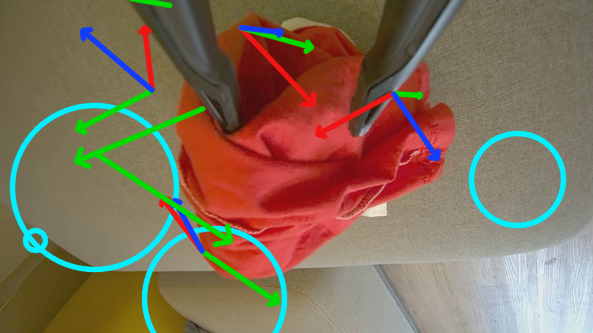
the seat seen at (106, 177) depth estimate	37.0 centimeters.
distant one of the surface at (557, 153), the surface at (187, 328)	The surface at (187, 328).
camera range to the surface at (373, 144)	13.9 centimeters.
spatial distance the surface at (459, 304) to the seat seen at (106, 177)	120.8 centimeters.
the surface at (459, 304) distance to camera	98.6 centimeters.
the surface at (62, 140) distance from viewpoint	34.5 centimeters.
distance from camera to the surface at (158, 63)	23.6 centimeters.
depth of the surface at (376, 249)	34.0 centimeters.
